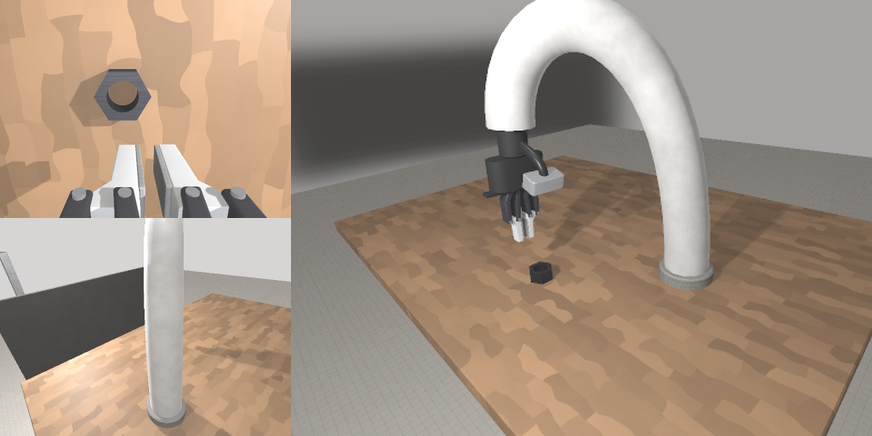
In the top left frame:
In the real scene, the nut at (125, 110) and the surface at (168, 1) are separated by 9.0 cm, point to point.
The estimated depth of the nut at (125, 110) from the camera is 16.7 cm.
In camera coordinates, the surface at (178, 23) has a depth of 16.6 cm.
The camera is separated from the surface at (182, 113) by 18.9 cm.
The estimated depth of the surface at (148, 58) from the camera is 17.2 cm.
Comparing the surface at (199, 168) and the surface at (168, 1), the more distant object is the surface at (199, 168).
